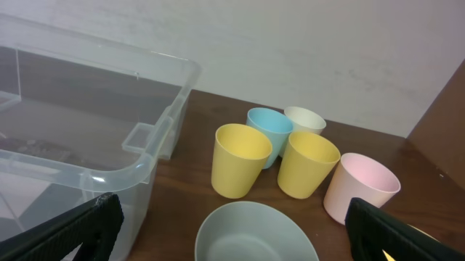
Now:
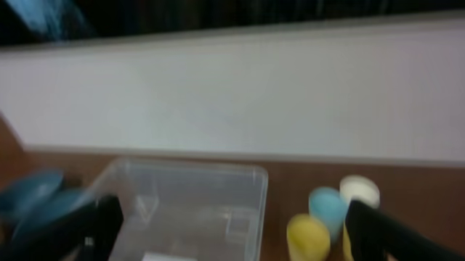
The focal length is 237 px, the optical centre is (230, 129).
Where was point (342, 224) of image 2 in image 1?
[284, 145]
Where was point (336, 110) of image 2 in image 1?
[291, 39]
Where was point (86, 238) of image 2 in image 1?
on the gripper
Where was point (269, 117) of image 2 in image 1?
[213, 28]
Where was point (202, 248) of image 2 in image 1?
[77, 153]
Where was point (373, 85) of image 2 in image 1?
[334, 16]
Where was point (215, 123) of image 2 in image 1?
[141, 21]
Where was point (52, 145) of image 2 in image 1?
out of view
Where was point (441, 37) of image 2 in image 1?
out of view
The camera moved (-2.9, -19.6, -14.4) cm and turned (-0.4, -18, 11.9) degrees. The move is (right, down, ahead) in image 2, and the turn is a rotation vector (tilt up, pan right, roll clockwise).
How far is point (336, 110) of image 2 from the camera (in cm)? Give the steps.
Same point in image 1: (291, 39)
Lens distortion: small
Corrected for the turn = (291, 39) rotated by (0.4, 18, -11.9) degrees = (356, 5)
Parallax in y = 5 - 110 = -105 px
Pixels from centre = 5 - 129 = -124 px
Depth = (focal length · move down - pixels from centre · move ahead) / parallax = (237 · (-19.6) - (-124) · (-14.4)) / (-105) = (-4645.2 - 1785.6) / (-105) = -6430.8 / (-105) = 61.2 cm
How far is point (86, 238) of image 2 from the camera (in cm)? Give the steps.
Same point in image 1: it moves with the camera, so can't triangulate
Depth ≈ 7.6 cm
